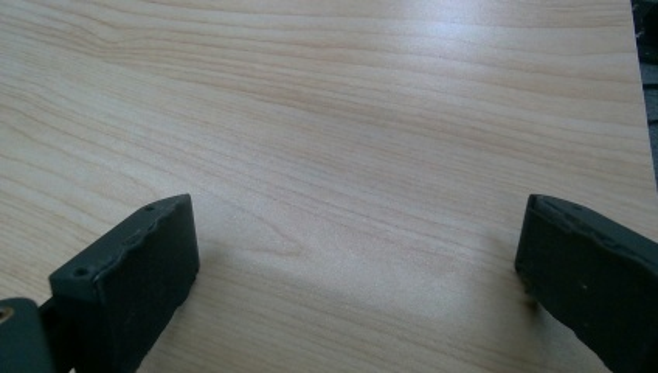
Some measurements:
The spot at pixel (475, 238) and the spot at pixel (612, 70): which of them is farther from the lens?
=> The spot at pixel (612, 70)
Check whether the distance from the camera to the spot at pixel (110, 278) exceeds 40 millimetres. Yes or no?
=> Yes
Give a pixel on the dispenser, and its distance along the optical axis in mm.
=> No dispenser in view, so I can't say.
